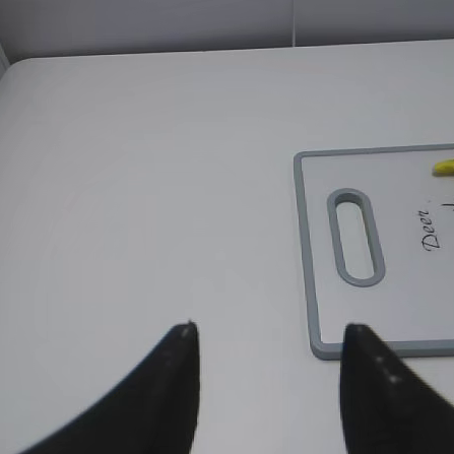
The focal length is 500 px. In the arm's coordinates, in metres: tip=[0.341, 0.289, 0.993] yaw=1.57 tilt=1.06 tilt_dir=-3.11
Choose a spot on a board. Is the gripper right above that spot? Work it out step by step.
Board: at (312, 253)
Where the gripper would land: below the picture
Gap right in the picture: about 0.031 m
Gap up in the picture: about 0.214 m
Picture right, in the arm's axes = (cos(yaw), sin(yaw)) = (cos(1.57), sin(1.57)) = (0.001, 1.000)
Picture up, in the arm's axes = (-sin(yaw), cos(yaw)) = (-1.000, 0.001)
Move = gap right * picture right + gap up * picture up = 0.031 * (0.001, 1.000) + 0.214 * (-1.000, 0.001) = (-0.214, 0.031) m
Target = tip + move = (0.341, 0.289) + (-0.214, 0.031) = (0.127, 0.320) m
Length of the move = sqrt((-0.214)^2 + 0.031^2) = 0.216 m
Lined up (within 0.02 m)? 0.216 >= 0.02, so no
